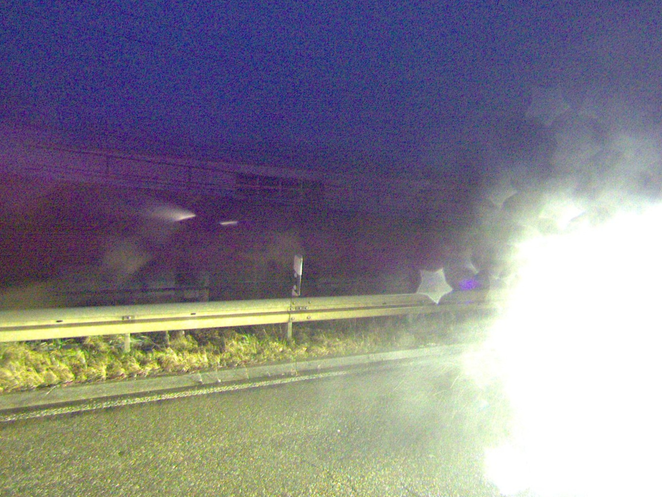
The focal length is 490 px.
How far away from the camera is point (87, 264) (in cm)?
2190

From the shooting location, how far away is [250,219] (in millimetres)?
17327

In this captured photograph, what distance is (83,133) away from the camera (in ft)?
70.5

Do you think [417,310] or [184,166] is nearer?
[417,310]

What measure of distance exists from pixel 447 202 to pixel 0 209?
2281 cm

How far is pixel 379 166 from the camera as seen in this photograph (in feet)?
91.1

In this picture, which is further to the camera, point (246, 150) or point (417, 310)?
point (246, 150)

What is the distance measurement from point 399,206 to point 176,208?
15.4 meters

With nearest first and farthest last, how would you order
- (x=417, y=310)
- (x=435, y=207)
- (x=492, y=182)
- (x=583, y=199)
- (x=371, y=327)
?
(x=371, y=327) < (x=417, y=310) < (x=435, y=207) < (x=492, y=182) < (x=583, y=199)

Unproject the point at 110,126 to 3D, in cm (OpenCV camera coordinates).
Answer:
(-960, -511, 2184)

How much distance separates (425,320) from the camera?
772 centimetres

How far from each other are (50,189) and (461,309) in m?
12.4

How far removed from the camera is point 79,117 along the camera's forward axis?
21.3 metres

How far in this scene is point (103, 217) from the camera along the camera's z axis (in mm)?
16479

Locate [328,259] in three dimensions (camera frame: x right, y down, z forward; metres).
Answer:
(-0.10, 0.57, 26.88)

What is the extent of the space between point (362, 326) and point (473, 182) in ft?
85.0

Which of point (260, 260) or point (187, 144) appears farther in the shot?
point (260, 260)

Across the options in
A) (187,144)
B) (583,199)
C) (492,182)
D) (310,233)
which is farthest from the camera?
(583,199)

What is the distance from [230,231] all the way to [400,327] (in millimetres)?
12826

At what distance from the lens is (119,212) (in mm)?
15944

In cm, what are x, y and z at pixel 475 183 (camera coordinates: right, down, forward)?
(930, -396, 3098)

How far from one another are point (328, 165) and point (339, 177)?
2.93 feet

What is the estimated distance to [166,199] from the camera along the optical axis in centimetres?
1600
